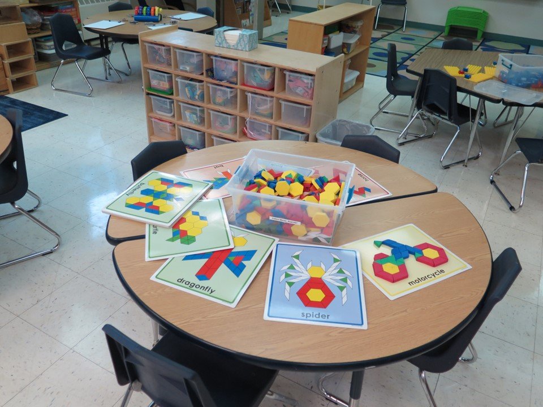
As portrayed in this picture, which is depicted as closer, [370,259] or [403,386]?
[370,259]

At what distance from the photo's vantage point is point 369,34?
18.1 ft

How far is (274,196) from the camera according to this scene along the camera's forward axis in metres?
1.64

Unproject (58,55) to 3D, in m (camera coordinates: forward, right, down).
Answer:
(5.09, -2.54, -1.77)

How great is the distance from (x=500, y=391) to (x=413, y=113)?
3.32 m

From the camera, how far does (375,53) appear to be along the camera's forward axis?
7.38 m

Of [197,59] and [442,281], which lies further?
[197,59]

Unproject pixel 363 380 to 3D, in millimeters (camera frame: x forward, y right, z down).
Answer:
(2062, 448, 859)

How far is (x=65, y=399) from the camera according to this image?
1.92 m

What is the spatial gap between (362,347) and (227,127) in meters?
2.71

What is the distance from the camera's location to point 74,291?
2.47 meters

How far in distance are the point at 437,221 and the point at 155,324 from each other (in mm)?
1370

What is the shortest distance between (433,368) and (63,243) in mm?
2356

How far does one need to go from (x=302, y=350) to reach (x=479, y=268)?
31.0 inches

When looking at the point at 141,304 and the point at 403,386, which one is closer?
the point at 141,304

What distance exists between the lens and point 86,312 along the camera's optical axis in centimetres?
234

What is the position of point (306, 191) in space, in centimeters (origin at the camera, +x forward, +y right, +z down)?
(184, 15, -5)

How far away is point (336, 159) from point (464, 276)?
983 millimetres

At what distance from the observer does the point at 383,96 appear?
18.4 feet

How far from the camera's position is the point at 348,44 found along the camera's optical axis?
5246mm

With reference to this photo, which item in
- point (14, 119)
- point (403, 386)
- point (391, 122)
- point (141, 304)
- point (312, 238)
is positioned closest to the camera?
point (141, 304)

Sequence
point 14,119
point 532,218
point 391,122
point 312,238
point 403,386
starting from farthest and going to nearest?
point 391,122
point 532,218
point 14,119
point 403,386
point 312,238

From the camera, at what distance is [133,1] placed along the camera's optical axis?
24.2ft
